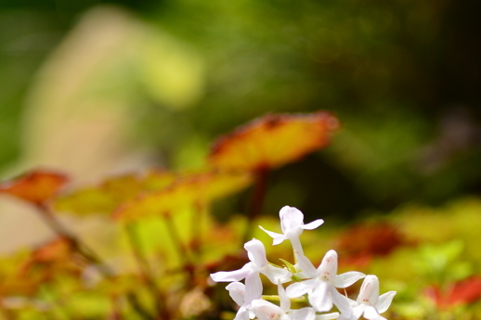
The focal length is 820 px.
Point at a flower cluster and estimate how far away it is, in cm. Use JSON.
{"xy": [298, 288], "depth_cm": 13.5}
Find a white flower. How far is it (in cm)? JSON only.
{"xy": [365, 310], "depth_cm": 13.3}
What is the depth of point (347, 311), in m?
0.134
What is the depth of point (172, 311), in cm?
21.0
